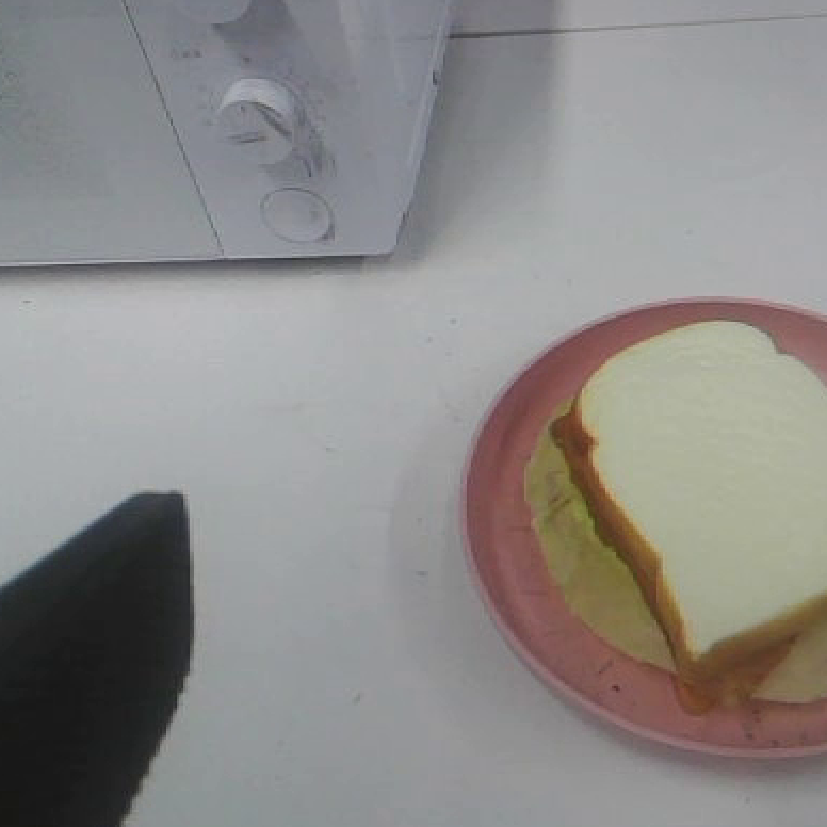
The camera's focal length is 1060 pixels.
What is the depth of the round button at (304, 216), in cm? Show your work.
Actual span ≈ 3.5 cm
Opposite edges: (263, 216), (331, 216)
Span in pixels = 331 − 263 = 68 px
Depth = focal length × actual span ÷ span in pixels = 1060 × 3.5 ÷ 68 = 54.6 cm
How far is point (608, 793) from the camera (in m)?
0.371
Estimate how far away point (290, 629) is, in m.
0.427
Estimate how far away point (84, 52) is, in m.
0.483
